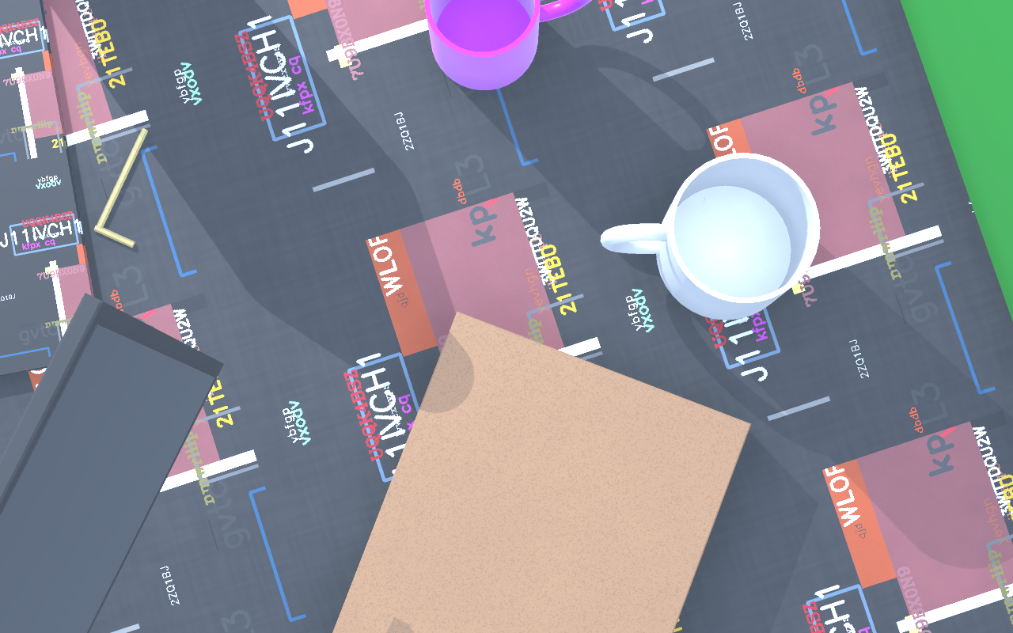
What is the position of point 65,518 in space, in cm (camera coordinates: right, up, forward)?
(-19.8, -9.1, 99.4)

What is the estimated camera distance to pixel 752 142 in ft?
4.519

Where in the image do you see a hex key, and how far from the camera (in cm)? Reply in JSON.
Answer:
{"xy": [116, 191], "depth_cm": 137.2}

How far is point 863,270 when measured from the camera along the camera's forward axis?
4.496ft

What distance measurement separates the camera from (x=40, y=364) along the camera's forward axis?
1.356 metres

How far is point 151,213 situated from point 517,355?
248 mm

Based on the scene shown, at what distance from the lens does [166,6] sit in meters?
1.386

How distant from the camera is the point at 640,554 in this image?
4.326 feet

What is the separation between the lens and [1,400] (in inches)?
53.71

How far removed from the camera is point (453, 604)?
1316 mm

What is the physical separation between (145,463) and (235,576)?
0.792 ft

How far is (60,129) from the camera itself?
136.9 centimetres

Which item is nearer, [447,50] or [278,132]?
[447,50]

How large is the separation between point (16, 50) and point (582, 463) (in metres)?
0.434

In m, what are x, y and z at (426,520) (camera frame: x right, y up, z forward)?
(-0.048, -0.122, 1.321)

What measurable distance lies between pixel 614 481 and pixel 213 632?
26.3 cm
